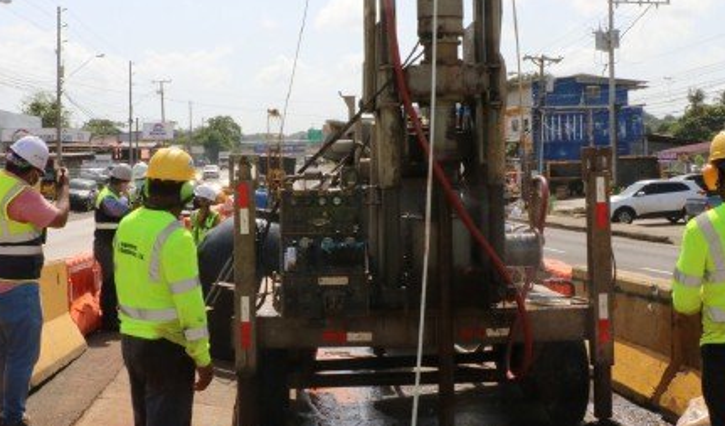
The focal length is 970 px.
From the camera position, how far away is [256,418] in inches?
252

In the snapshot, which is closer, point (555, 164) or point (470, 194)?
point (470, 194)

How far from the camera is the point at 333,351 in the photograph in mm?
9740

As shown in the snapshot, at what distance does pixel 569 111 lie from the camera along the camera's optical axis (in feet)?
211

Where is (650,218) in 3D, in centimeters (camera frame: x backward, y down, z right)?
(-3975, 18, 1148)

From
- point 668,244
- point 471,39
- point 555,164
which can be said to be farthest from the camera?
point 555,164

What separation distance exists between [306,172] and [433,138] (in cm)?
275

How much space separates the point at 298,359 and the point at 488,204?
1667 millimetres

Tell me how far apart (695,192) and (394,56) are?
32163mm

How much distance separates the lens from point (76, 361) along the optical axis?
885 centimetres

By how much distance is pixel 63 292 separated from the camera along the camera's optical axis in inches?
364

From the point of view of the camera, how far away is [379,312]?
19.8ft

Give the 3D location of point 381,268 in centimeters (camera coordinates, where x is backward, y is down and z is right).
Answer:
(-633, 36, 12)

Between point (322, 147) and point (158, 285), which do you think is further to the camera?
point (322, 147)

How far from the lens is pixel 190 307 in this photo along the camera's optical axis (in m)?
4.88

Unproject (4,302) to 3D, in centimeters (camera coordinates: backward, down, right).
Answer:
(-622, 58, -232)

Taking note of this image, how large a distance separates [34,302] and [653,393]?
452cm

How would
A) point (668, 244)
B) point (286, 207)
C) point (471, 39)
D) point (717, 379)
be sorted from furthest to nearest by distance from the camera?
point (668, 244), point (471, 39), point (286, 207), point (717, 379)

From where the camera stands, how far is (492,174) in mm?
6349

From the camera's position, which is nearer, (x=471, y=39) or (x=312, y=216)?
(x=312, y=216)

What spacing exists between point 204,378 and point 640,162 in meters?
53.8

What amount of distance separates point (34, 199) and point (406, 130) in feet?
8.10

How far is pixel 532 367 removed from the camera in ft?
22.3
